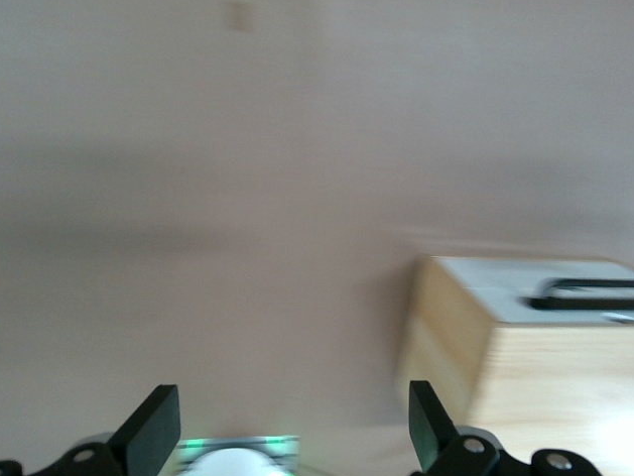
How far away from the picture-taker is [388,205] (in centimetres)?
54.6

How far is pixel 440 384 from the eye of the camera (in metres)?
0.51

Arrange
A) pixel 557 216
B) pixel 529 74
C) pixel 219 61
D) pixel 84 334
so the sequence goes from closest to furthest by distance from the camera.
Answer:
pixel 219 61, pixel 529 74, pixel 84 334, pixel 557 216

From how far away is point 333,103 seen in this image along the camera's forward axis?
0.49 m

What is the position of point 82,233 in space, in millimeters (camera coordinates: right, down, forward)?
(-303, -6, 505)

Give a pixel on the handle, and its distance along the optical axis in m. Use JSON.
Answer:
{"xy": [592, 304], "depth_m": 0.448}

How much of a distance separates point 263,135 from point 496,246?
0.38 m

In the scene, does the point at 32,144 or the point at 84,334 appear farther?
the point at 84,334

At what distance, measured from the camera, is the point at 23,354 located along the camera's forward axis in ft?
1.81

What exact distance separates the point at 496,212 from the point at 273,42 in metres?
0.39

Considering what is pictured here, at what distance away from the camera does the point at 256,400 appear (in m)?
0.63

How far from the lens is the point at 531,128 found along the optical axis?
0.54 meters

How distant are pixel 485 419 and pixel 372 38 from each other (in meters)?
0.47

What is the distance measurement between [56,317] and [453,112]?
60.7 cm

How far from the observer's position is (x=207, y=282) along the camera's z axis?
551 millimetres

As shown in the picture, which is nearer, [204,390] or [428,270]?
[428,270]

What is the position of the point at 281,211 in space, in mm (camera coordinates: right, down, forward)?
(-47, -36, 529)

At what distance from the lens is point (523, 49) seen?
0.50 meters
